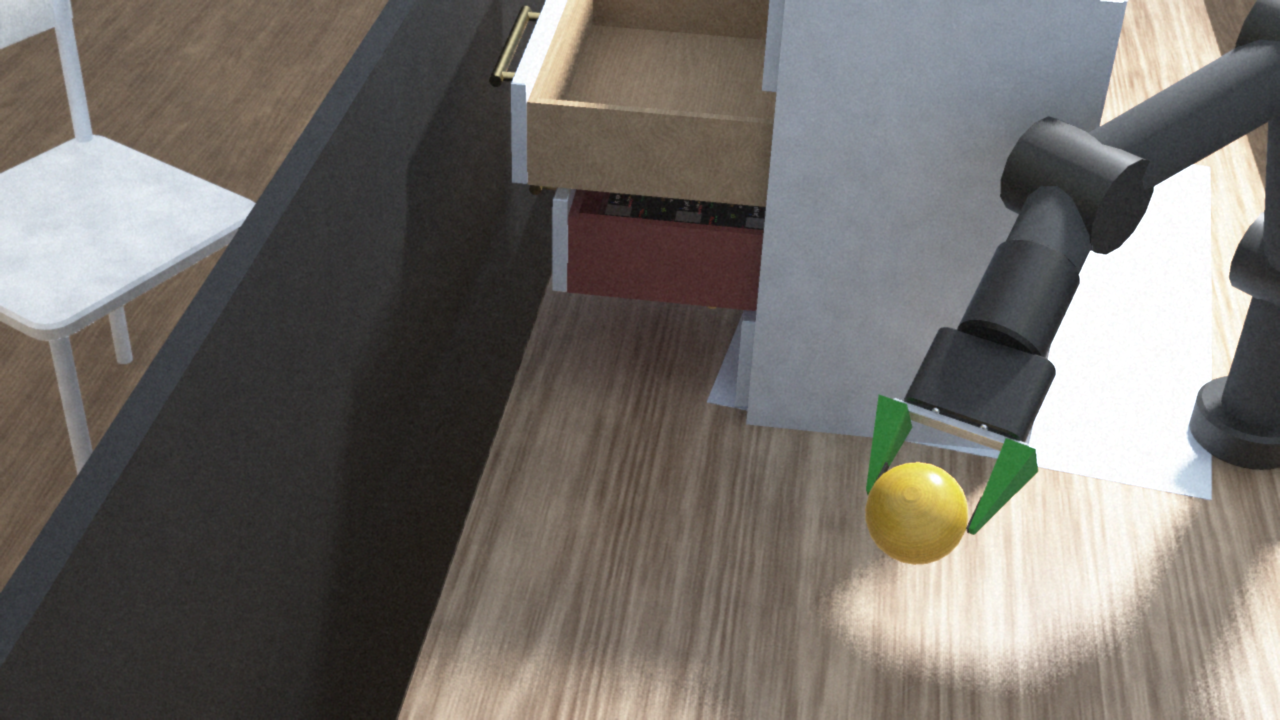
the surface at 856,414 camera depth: 141 centimetres.
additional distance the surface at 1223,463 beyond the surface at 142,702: 54 centimetres.
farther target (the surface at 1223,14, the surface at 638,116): The surface at 1223,14.
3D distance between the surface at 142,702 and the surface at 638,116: 61 centimetres.
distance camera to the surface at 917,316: 134 centimetres.
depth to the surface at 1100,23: 118 centimetres.
